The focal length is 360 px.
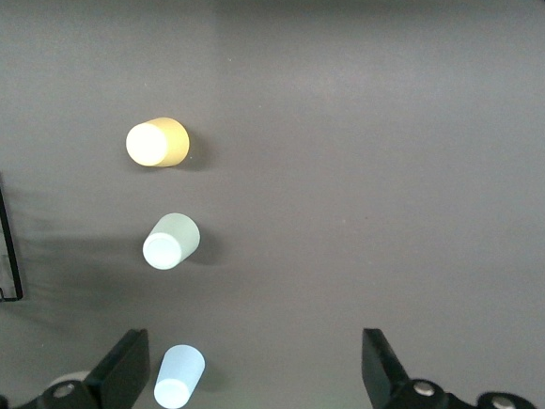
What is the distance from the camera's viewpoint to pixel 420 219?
0.60 meters

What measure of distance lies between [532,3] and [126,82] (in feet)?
1.99

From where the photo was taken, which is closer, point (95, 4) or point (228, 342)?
point (95, 4)

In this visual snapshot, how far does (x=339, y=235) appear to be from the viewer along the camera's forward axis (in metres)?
0.60

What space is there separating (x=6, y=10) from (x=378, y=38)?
0.55 meters

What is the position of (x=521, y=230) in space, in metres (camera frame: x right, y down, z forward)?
(0.414, 0.044, 0.600)

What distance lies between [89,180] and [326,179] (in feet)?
1.25

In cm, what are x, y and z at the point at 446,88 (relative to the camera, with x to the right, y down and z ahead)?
(26.4, -17.5, 55.2)

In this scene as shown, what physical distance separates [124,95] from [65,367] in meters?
0.51

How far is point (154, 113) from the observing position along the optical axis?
1.849 ft

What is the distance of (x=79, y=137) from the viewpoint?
0.57 m

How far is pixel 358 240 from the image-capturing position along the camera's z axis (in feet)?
1.98

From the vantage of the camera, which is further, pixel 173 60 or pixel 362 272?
pixel 362 272

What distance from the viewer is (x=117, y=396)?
122 millimetres

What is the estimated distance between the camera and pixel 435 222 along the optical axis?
0.60 meters

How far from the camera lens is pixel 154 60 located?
21.52 inches

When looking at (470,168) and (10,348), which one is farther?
(10,348)

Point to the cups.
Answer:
[171,242]
